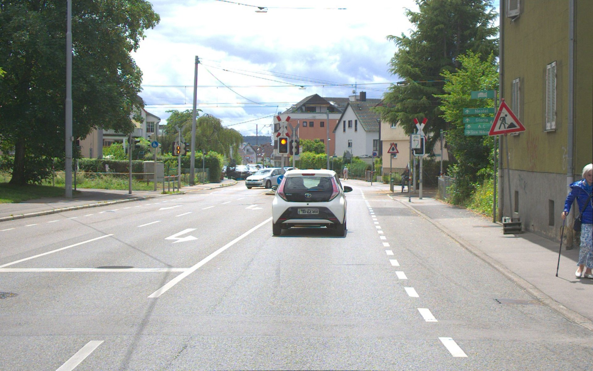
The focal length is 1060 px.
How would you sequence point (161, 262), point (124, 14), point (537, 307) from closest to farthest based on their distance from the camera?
point (537, 307), point (161, 262), point (124, 14)

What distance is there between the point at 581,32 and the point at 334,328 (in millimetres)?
10523

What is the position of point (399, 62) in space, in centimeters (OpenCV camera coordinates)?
(663, -746, 6686)

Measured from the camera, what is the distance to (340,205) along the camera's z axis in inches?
899

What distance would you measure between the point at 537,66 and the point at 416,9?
152 ft

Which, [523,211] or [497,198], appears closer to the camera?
[523,211]

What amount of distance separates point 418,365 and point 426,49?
62.1 meters

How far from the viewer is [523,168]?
2551 cm

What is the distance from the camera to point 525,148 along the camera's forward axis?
83.4ft

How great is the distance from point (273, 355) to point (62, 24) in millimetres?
40945

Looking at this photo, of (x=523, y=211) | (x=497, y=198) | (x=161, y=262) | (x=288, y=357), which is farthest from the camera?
(x=497, y=198)

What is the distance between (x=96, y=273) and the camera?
15093 mm

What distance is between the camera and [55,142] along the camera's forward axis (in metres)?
49.6

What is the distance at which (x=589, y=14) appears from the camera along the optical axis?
18.5 m

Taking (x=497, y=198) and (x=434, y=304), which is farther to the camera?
(x=497, y=198)

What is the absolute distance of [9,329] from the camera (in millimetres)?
9935

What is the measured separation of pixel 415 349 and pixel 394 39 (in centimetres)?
6114

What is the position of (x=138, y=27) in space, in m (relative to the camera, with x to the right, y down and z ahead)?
(-7.85, -7.73, 53.37)

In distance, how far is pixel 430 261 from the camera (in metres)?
17.5

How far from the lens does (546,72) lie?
22761 mm

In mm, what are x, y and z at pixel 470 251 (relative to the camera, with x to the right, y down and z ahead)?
(3304, 1305, 19820)

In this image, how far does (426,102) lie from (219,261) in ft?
164

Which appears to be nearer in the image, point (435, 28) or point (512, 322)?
point (512, 322)
